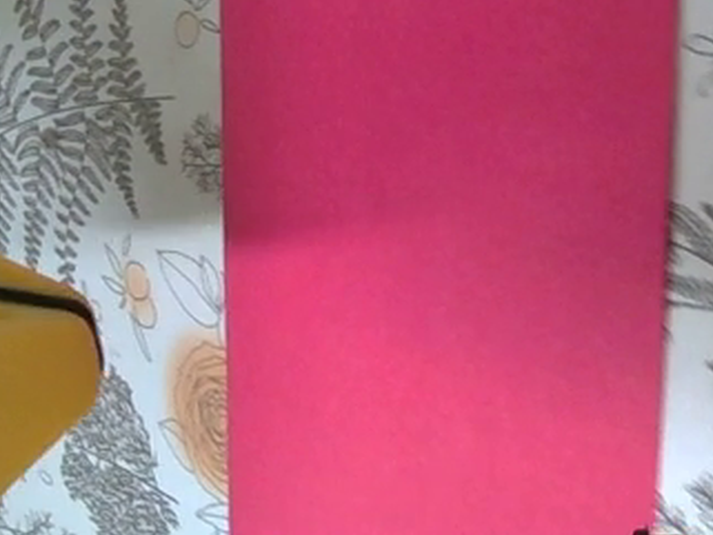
Prompt: Distance between point x=136, y=176 and point x=332, y=231 please
Give it in centimetres.
Response: Around 6.9 centimetres.

Prompt: Please identify which of point x=589, y=456 and point x=278, y=380 is nearest the camera.
Response: Looks like point x=589, y=456.

Prompt: how far away is the paper at x=452, y=158 from the camera in this shot
Give it in centimetres.
Response: Roughly 14.8 centimetres.

Prompt: Estimate the depth separation of point x=332, y=231 relative to point x=616, y=365. Give it in centimetres.
Response: Roughly 4.1 centimetres farther from the camera.

Prompt: Would you say point x=136, y=176 sits under 50 centimetres away from the camera? Return a boolean.
Response: True

Prompt: the depth at point x=694, y=518? Give it in centimetres.
Response: Depth: 12.7 centimetres.

Prompt: depth from camera for point x=436, y=298
Give it in centimetres.
Response: It's 15.7 centimetres away.

Prompt: need distance the paper at x=452, y=158 to point x=278, y=380
Give it in centimetres.
Response: Straight line: 7.0 centimetres.

